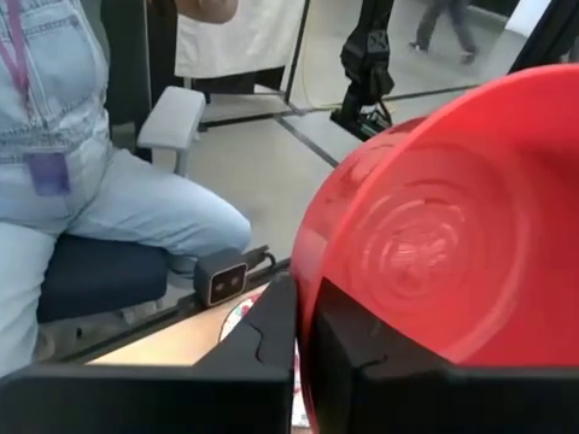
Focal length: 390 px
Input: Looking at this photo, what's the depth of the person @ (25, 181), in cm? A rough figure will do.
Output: About 60 centimeters.
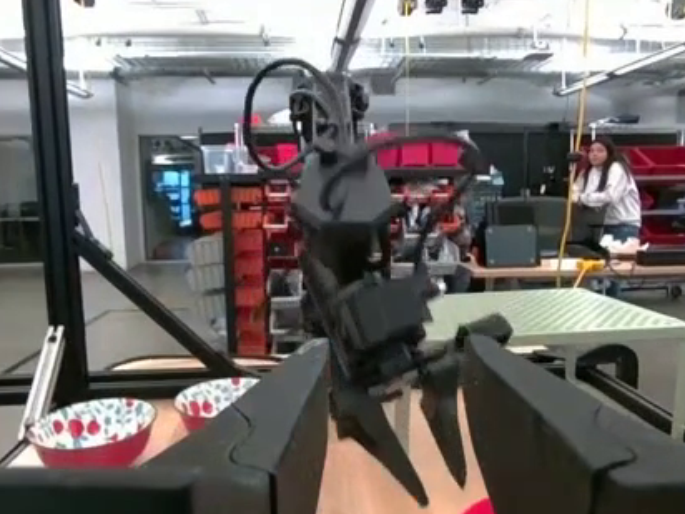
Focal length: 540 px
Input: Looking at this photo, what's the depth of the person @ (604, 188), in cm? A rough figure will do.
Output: About 312 centimeters.
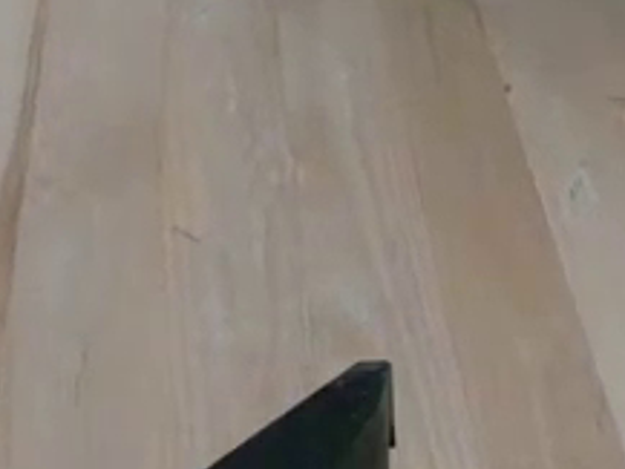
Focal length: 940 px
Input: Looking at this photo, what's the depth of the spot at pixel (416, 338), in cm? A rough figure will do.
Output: About 31 centimeters.
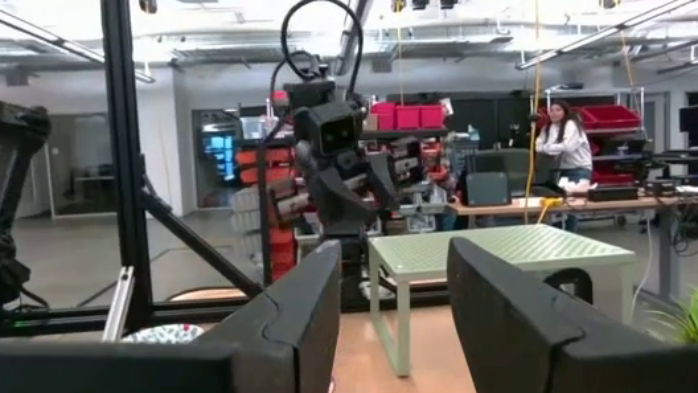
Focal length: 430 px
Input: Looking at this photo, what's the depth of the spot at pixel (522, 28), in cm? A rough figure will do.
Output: About 468 centimeters.
